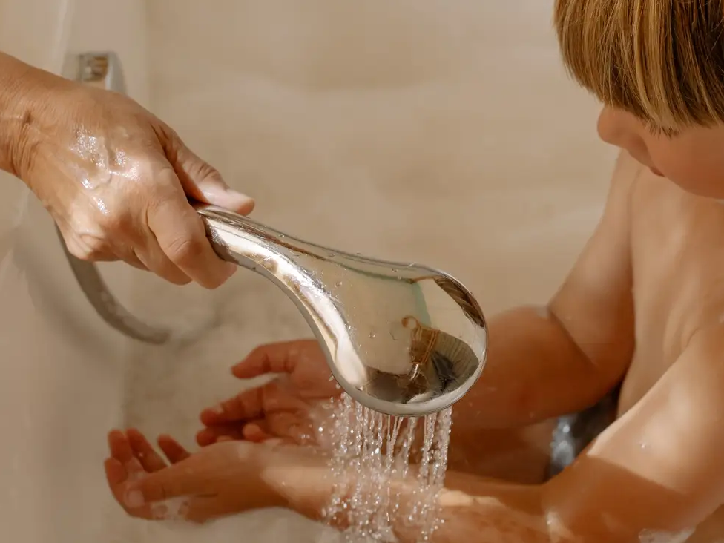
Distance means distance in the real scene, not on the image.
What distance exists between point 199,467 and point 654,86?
458mm

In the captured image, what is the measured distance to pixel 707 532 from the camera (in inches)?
34.5

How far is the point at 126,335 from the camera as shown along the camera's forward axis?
3.58 feet

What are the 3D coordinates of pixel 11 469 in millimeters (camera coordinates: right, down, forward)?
(-246, 139, 871)

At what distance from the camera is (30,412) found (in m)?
0.91

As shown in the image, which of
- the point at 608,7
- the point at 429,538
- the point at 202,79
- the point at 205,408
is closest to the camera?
the point at 608,7

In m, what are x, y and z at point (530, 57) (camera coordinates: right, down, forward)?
(0.20, -0.26, 1.42)

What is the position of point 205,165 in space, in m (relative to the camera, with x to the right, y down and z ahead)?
(-0.10, -0.07, 0.75)

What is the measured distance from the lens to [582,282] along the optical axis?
98cm

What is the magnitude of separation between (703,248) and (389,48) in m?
0.71

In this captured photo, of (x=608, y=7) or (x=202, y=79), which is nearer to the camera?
(x=608, y=7)

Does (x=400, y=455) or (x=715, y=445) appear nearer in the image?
(x=715, y=445)

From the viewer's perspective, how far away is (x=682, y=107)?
0.68m

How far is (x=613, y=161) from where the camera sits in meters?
1.34

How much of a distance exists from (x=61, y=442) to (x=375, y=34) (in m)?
0.69

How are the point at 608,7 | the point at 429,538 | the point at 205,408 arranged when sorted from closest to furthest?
the point at 608,7 < the point at 429,538 < the point at 205,408

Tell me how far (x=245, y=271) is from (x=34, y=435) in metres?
0.38

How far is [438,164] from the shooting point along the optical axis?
135cm

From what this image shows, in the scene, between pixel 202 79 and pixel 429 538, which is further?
pixel 202 79

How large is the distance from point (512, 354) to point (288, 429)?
19 centimetres

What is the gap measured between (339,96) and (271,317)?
33 centimetres

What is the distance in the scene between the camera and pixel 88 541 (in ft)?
3.27

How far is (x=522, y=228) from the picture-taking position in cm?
129
